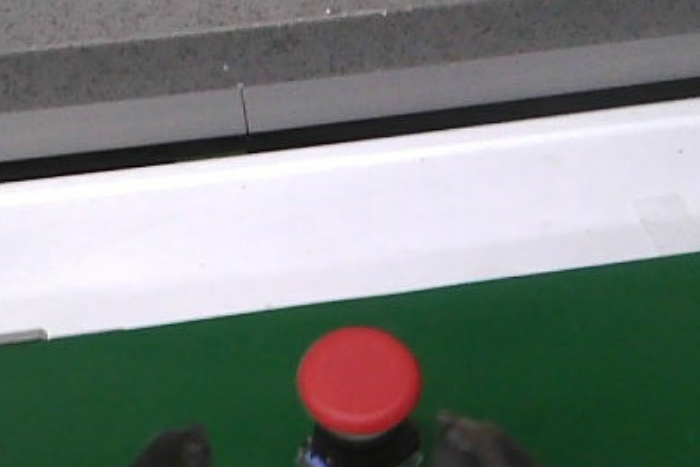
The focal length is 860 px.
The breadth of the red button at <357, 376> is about 4.0 cm.
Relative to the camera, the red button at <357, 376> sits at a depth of 28.2 cm.
